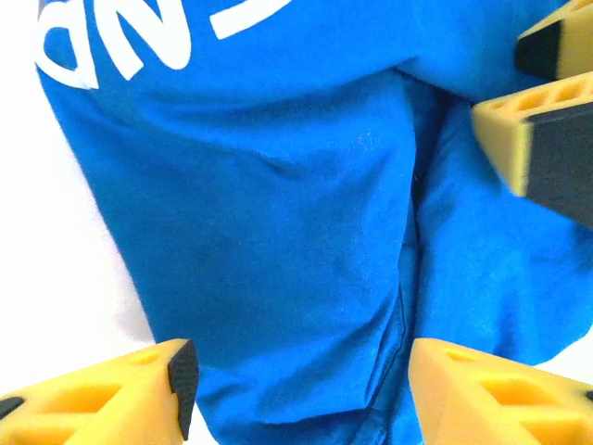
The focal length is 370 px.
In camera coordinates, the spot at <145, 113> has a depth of 13 centimetres.
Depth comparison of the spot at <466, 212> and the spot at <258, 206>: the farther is the spot at <466, 212>.
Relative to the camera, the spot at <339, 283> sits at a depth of 15 centimetres.
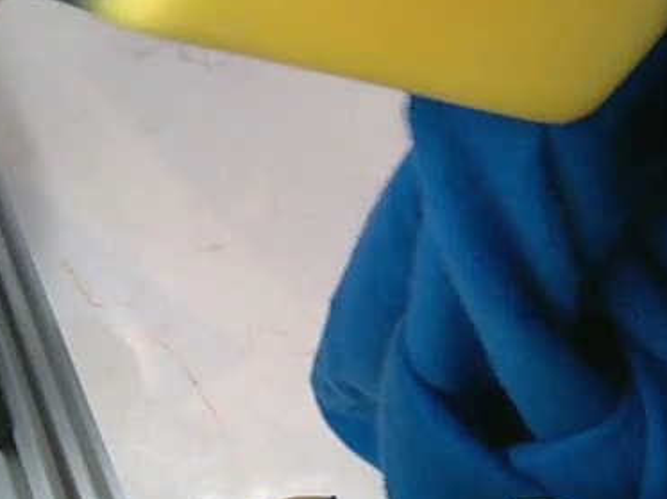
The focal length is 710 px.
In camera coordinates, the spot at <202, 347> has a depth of 36 centimetres.
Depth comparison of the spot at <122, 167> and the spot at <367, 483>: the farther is the spot at <122, 167>.
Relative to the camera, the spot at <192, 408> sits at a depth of 35 centimetres.
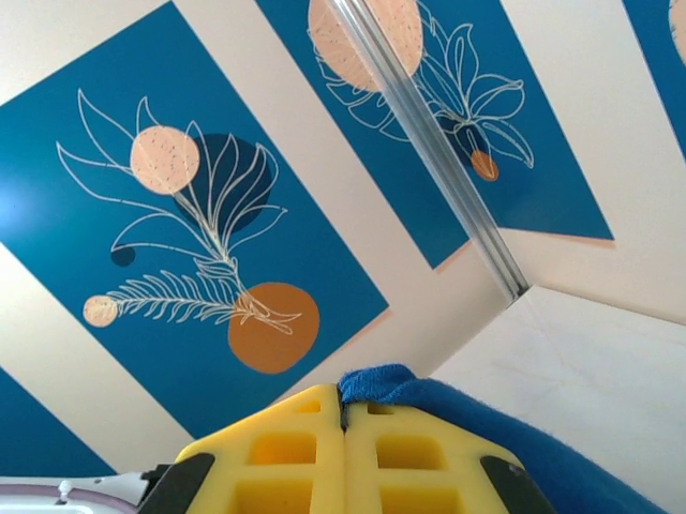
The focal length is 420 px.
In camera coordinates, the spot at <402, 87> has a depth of 72 centimetres.
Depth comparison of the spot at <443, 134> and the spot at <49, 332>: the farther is the spot at <443, 134>.
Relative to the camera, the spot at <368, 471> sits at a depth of 6 centimetres.
